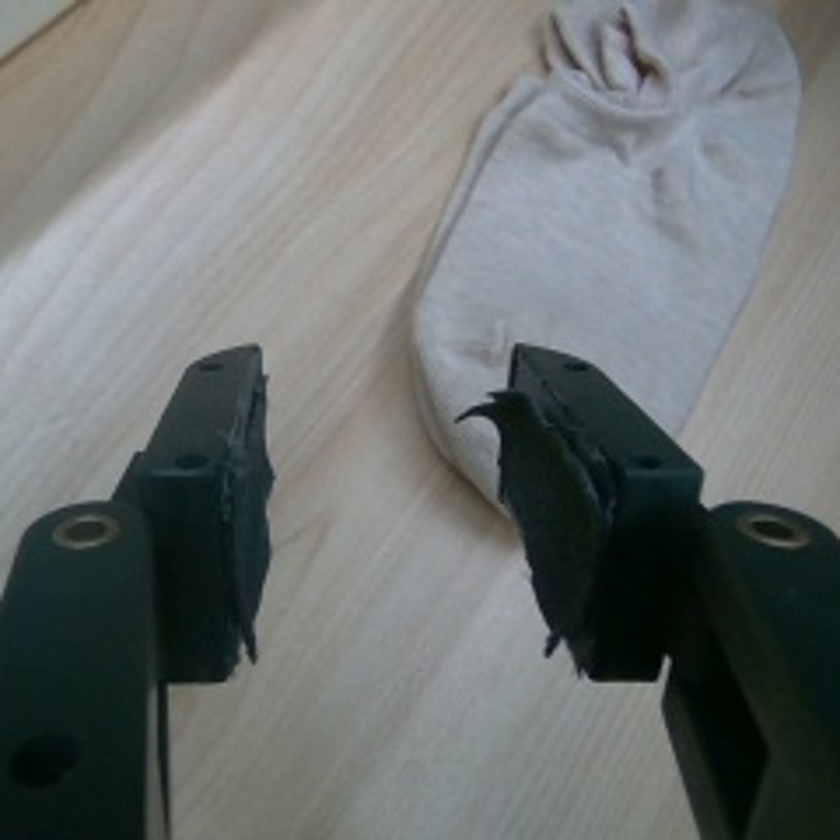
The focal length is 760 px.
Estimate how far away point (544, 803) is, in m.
0.17
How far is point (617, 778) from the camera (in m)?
0.18
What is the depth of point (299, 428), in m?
0.19
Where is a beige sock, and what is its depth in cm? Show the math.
Position in the image: (596, 246)
Edge pixels: (459, 186), (740, 303)
Apparent size = √((740 − 459)² + (303 − 186)²) = 304 px
True size ≈ 8.9 cm
Distance = focal length × true size / apparent size = 760 × 8.9 / 304 = 22.2 cm
